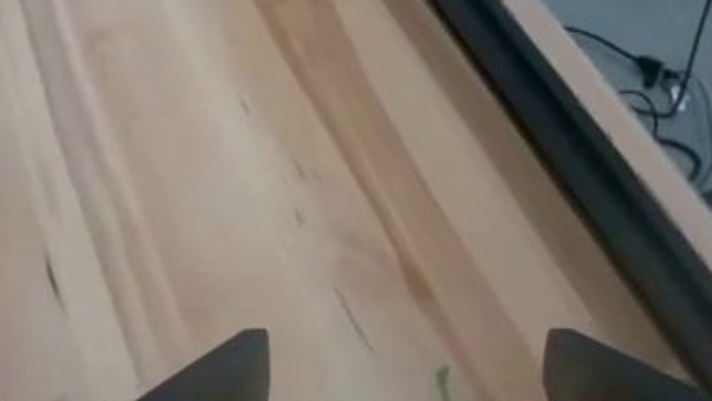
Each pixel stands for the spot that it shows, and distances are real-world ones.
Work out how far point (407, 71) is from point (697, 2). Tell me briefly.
The distance from point (407, 71) to point (697, 2) is 120.6 cm.

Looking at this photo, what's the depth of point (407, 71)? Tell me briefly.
The camera is separated from point (407, 71) by 27.4 cm.

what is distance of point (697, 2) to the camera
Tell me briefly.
Point (697, 2) has a depth from the camera of 123.6 cm.

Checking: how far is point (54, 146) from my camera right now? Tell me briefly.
Point (54, 146) appears at a camera distance of 29.7 cm.

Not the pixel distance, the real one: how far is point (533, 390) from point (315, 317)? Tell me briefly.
The distance of point (533, 390) from point (315, 317) is about 8.5 cm.

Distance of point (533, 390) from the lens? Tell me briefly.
In camera coordinates, point (533, 390) has a depth of 21.3 cm.

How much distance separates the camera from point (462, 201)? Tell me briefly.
The range from the camera to point (462, 201) is 24.6 cm.

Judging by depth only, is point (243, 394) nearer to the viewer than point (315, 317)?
Yes.

